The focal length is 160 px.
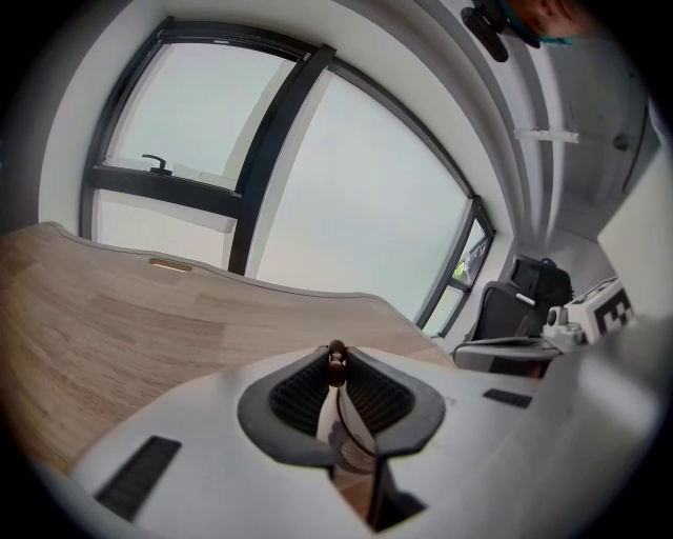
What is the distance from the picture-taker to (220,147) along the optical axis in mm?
494

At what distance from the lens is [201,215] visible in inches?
21.35

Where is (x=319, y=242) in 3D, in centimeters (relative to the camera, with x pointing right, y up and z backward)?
(-9.1, 14.3, -84.0)

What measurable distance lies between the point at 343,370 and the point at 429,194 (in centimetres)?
131.1

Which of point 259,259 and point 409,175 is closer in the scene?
point 259,259

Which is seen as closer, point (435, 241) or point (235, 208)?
point (235, 208)

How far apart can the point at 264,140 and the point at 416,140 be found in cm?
95.2

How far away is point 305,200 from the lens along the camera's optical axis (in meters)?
0.734

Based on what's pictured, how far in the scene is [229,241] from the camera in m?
0.602

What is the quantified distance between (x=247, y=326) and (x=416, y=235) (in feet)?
3.941

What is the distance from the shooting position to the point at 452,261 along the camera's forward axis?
1331 mm

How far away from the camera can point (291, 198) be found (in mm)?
706

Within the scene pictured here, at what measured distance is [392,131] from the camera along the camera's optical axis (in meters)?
0.744

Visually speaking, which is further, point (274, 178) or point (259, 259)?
point (259, 259)

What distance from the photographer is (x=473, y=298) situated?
5.607ft

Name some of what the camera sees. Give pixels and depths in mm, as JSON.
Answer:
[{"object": "spoon", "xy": [337, 365], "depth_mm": 91}]

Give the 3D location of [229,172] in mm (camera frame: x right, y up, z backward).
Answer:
(-463, 424, -553)

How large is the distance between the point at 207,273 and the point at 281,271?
1.633ft
